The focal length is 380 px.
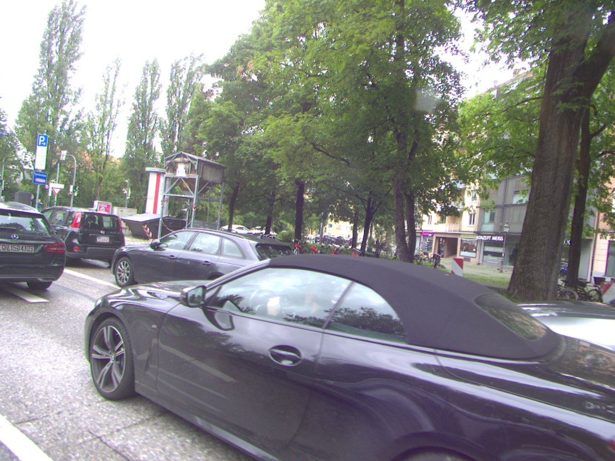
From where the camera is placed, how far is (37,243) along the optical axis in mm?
6229

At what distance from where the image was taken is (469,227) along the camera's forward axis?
1735 inches

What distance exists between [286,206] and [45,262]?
25.2 meters

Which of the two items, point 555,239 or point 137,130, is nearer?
point 555,239

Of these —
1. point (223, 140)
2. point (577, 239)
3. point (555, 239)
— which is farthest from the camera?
point (223, 140)

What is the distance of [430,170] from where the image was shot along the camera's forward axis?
38.0 ft

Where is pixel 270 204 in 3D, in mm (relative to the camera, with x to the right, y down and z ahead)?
(-2957, -2024, 30918)

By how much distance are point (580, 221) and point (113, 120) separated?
6254 cm

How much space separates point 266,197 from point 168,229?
41.5 feet

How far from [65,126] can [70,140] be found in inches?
123

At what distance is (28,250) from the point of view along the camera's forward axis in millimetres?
6158

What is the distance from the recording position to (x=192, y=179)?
18.9 metres

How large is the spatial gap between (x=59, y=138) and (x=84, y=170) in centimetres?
1082

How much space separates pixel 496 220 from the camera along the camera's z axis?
37878 mm

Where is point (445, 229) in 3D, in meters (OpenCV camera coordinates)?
(18.02, -0.09, 48.25)

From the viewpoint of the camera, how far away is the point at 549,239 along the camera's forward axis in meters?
8.56

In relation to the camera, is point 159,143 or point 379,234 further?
point 159,143

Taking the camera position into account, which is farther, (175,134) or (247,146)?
(175,134)

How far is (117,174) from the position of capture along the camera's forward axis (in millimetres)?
61984

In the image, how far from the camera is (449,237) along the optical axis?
49.8m

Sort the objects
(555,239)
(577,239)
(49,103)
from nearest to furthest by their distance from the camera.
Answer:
1. (555,239)
2. (577,239)
3. (49,103)

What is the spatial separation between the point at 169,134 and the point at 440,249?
50.1 metres

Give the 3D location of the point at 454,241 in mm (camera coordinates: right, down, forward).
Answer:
(19896, 1374, 49962)
